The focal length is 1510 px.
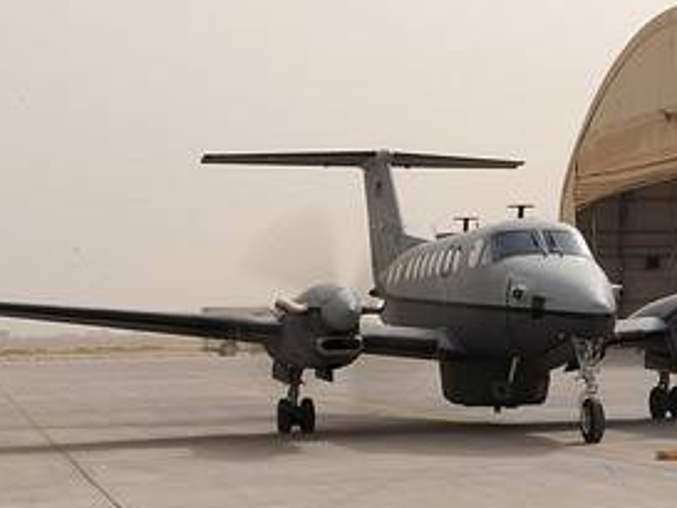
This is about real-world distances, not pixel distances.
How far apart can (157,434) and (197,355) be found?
183 ft

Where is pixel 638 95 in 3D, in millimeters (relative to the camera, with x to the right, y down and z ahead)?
(10900, -5780, 54284)

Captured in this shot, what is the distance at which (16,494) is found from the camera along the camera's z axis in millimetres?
14018

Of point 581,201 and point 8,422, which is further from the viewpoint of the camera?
point 581,201

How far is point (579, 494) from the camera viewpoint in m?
12.6

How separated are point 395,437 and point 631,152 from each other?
36226 millimetres

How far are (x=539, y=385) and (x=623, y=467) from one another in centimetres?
563

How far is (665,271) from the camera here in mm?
56187

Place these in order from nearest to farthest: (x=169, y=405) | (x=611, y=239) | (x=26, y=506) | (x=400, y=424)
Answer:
(x=26, y=506) < (x=400, y=424) < (x=169, y=405) < (x=611, y=239)

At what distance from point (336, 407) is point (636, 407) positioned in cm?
568

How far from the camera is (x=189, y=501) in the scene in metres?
13.0

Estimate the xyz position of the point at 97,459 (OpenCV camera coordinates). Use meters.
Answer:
(-2.68, 2.31, 17.47)

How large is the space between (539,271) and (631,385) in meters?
15.7

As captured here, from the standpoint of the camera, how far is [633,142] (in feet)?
178

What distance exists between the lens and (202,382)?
40.2m

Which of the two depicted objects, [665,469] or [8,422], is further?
[8,422]

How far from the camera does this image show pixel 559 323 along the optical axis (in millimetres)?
18595

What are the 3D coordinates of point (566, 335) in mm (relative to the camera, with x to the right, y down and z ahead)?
(2826, 1020, 18652)

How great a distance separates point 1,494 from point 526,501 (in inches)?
193

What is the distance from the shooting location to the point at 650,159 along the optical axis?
172 feet

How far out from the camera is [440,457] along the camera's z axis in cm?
1672

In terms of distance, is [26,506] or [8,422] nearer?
[26,506]

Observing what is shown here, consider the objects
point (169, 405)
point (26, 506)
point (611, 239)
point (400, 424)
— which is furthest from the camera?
point (611, 239)
